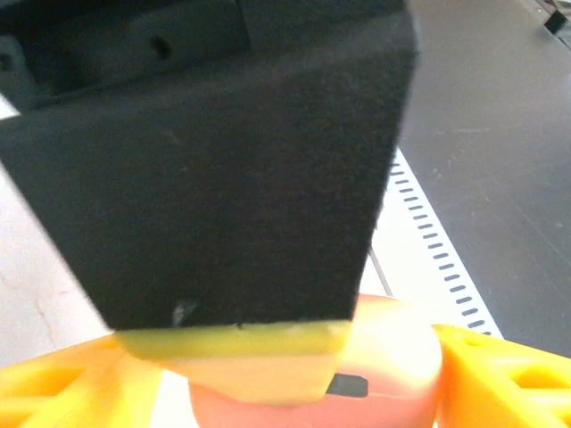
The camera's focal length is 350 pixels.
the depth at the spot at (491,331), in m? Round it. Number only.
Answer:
0.30
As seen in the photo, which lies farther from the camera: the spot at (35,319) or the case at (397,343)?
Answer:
spot at (35,319)
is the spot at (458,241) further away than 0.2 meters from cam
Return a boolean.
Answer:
true
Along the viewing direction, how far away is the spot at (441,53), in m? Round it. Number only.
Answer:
0.50
